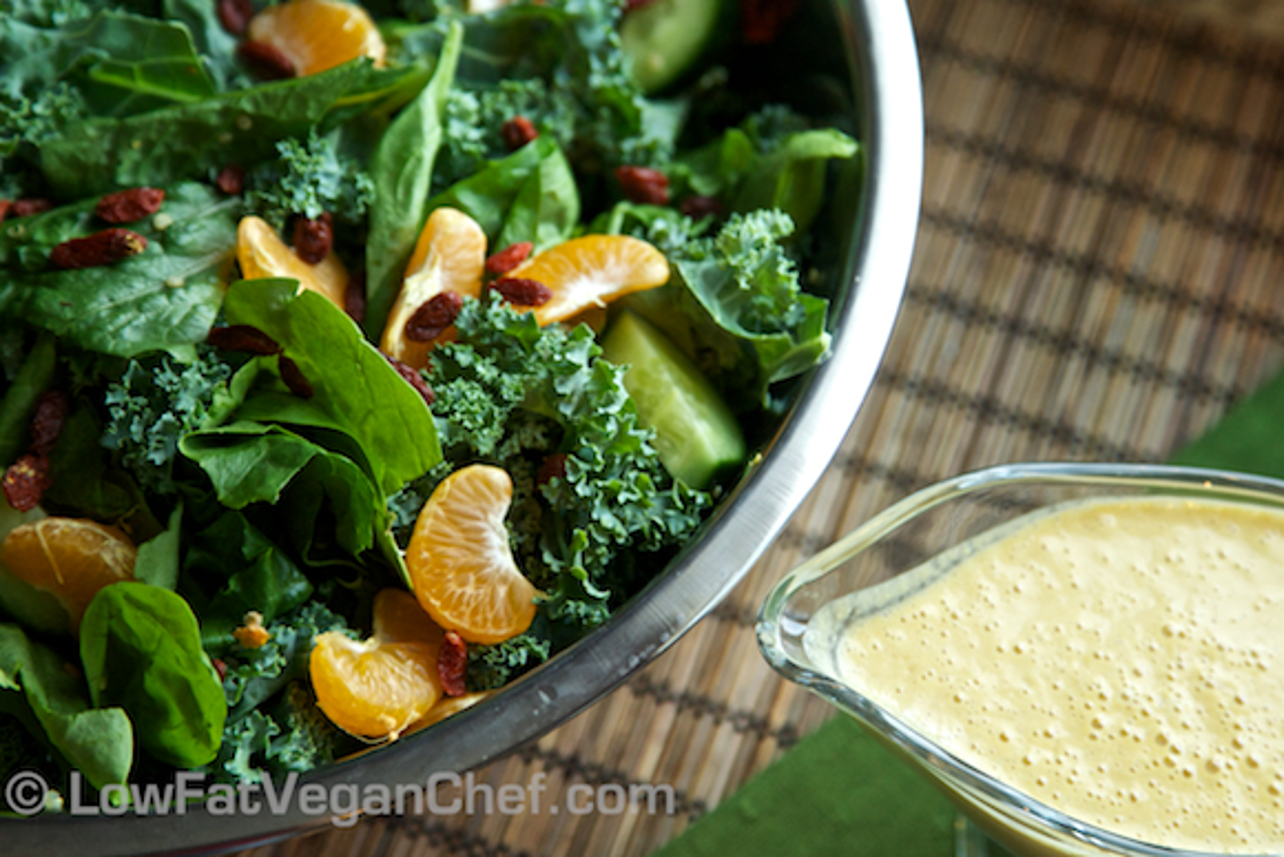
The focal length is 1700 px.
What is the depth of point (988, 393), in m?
0.47
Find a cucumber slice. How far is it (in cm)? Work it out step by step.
Location: (674, 401)
Opposite edges: (618, 319), (720, 470)
Span in pixels = √((720 - 618)² + (470 - 319)²) = 182 px
Physical span ≈ 3.9 cm
Distance from the camera = focal length × physical span / span in pixels = 1700 × 3.9 / 182 = 36.4 cm
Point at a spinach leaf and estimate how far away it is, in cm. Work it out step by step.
Location: (209, 131)
Opposite edges: (45, 176), (412, 74)
Span in pixels = √((412 - 45)² + (176 - 74)²) = 381 px
Physical span ≈ 8.3 cm
Distance from the camera = focal length × physical span / span in pixels = 1700 × 8.3 / 381 = 37.0 cm
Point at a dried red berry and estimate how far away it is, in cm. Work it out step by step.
Location: (98, 249)
Opposite edges: (49, 260), (145, 240)
Span in pixels = √((145 - 49)² + (260 - 240)²) = 98 px
Physical span ≈ 2.0 cm
Distance from the camera = focal length × physical span / span in pixels = 1700 × 2.0 / 98 = 34.7 cm
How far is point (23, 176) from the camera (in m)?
0.38
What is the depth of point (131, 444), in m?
0.35
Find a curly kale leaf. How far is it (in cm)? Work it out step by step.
Location: (589, 448)
Opposite edges: (470, 302), (634, 583)
Span in pixels = √((634 - 470)² + (583 - 302)²) = 325 px
Physical span ≈ 6.7 cm
Distance from the camera = focal length × physical span / span in pixels = 1700 × 6.7 / 325 = 35.0 cm
